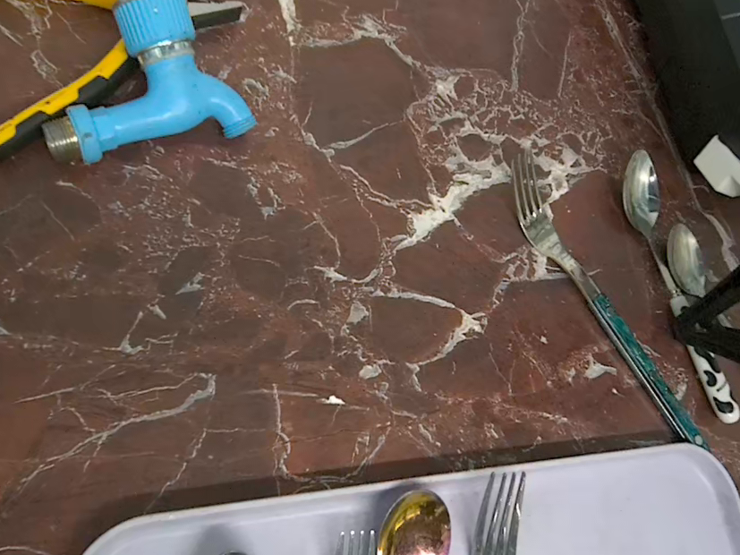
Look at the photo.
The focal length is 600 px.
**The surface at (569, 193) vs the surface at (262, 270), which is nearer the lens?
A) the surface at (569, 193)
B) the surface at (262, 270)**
B) the surface at (262, 270)

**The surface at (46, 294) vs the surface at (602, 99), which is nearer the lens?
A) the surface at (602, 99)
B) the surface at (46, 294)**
B) the surface at (46, 294)

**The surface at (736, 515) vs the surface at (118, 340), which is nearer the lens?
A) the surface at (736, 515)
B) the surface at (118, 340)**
B) the surface at (118, 340)

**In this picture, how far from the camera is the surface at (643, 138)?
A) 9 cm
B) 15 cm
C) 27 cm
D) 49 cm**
D) 49 cm

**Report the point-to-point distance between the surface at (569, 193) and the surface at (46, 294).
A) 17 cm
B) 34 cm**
B) 34 cm

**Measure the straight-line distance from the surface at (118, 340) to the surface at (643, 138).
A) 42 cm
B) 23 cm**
A) 42 cm

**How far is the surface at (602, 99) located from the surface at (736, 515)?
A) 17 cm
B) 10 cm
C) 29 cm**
C) 29 cm

